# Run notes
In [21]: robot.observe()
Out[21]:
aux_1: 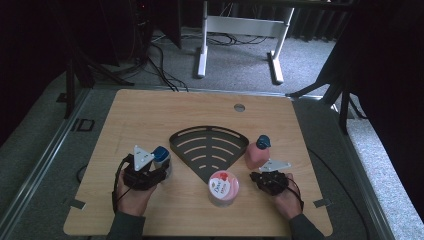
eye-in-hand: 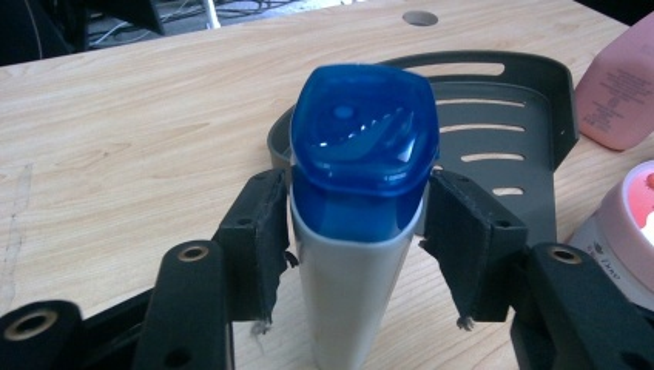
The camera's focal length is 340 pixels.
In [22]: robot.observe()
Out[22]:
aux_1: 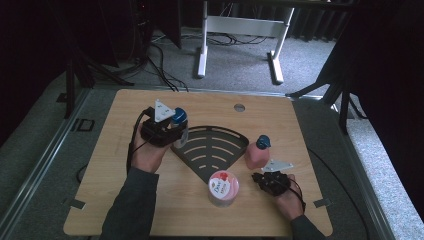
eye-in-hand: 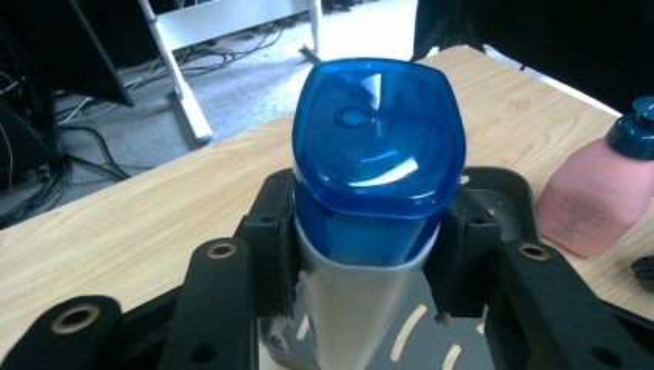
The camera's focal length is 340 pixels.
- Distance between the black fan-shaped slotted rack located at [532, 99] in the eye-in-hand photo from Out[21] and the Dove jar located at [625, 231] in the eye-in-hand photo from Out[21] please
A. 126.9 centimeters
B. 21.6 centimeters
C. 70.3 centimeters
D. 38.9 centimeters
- B.
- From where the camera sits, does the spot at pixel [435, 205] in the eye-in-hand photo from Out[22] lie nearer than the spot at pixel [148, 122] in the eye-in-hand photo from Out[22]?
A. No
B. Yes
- B.
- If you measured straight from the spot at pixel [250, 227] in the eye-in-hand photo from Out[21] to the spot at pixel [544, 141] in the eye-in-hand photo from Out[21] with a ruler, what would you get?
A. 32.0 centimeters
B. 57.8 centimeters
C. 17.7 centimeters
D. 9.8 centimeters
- A.
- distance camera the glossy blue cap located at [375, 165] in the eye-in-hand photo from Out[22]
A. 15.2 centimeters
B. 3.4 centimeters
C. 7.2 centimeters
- C.
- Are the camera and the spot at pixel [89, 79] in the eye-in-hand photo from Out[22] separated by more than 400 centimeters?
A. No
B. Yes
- A.
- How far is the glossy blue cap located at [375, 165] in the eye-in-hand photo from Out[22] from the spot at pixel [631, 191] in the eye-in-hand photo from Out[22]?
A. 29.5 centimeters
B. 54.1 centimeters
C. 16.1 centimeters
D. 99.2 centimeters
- A.
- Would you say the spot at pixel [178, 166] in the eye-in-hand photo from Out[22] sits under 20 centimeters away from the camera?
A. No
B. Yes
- A.
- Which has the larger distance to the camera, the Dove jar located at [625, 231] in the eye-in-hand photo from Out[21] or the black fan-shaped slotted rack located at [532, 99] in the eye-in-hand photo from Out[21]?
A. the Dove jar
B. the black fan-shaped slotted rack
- B.
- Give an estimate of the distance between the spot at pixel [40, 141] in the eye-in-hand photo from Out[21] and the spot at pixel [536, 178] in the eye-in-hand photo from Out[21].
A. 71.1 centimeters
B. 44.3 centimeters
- B.
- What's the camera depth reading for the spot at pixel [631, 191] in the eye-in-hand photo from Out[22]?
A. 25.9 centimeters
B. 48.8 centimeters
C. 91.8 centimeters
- A.
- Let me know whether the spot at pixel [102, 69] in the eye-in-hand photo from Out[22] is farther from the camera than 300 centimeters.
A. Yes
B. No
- B.
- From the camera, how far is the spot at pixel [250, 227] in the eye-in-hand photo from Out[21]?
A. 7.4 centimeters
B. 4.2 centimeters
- A.
